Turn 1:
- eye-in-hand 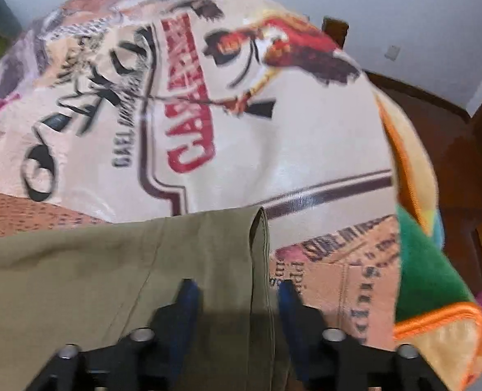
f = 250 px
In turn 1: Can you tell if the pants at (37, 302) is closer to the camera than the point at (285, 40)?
Yes.
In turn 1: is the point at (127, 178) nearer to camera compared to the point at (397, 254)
No.
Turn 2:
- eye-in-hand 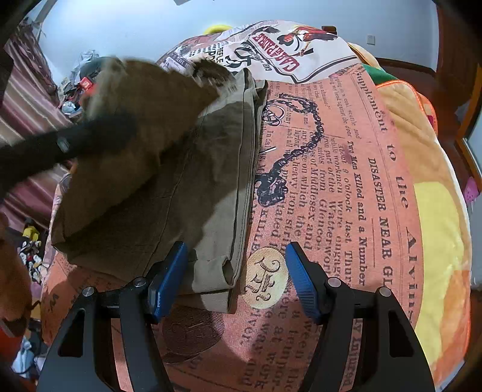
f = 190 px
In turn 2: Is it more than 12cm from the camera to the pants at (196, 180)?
Yes.
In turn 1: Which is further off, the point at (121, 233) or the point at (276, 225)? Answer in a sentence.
Depth comparison of the point at (121, 233) and the point at (276, 225): the farther is the point at (276, 225).
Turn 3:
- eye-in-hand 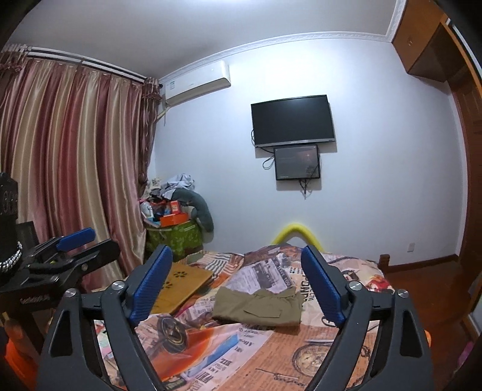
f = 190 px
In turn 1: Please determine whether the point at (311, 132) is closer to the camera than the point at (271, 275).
No.
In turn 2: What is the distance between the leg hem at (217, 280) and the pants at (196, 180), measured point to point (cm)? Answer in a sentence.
The distance from the leg hem at (217, 280) to the pants at (196, 180) is 8cm.
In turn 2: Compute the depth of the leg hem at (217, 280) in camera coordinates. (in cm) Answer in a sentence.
The range from the camera to the leg hem at (217, 280) is 10cm.
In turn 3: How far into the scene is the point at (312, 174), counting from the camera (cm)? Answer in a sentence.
Seen from the camera, the point at (312, 174) lies at a depth of 148cm.
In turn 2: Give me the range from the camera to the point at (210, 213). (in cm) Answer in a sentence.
The distance from the camera to the point at (210, 213) is 13cm.
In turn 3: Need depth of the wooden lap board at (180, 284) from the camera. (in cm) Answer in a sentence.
The wooden lap board at (180, 284) is at a depth of 86cm.
